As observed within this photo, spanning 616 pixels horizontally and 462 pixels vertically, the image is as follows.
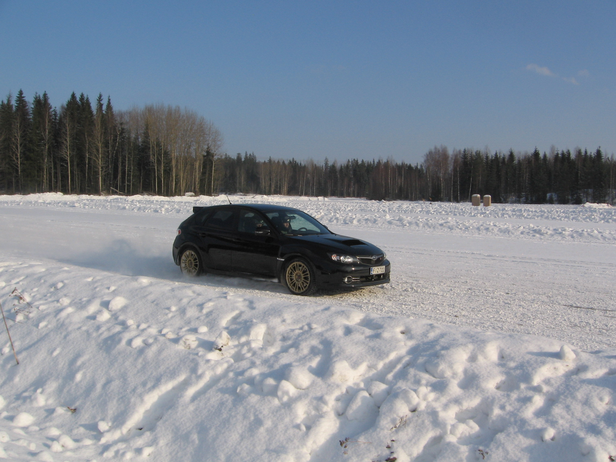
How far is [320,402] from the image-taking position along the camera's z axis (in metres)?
3.72

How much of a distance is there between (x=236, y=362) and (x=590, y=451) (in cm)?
297

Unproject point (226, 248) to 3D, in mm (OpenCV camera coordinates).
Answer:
(-1494, 322, 8234)

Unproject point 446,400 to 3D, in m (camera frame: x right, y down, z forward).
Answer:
(1.10, 1.35, 3.55)

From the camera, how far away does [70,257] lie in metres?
11.0

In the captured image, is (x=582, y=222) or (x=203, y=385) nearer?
(x=203, y=385)

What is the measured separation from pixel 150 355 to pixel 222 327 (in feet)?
2.71

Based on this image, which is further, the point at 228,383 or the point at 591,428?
the point at 228,383

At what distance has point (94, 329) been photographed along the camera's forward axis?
5441 millimetres

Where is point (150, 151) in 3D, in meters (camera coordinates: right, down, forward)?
(-21.85, -10.99, 62.25)

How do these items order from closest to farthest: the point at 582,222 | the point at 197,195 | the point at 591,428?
1. the point at 591,428
2. the point at 582,222
3. the point at 197,195

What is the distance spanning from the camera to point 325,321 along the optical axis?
4996 millimetres

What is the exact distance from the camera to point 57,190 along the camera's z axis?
219 feet

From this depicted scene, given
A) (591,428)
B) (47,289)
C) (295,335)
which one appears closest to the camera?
(591,428)

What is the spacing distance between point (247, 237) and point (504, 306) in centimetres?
433

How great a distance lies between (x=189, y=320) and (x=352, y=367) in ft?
7.39

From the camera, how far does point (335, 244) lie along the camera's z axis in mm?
7316

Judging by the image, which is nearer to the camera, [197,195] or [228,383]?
[228,383]

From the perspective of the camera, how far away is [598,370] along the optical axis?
368 cm

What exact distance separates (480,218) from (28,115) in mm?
68111

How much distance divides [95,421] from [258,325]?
1797mm

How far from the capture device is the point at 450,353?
13.2ft

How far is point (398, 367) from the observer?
13.1ft
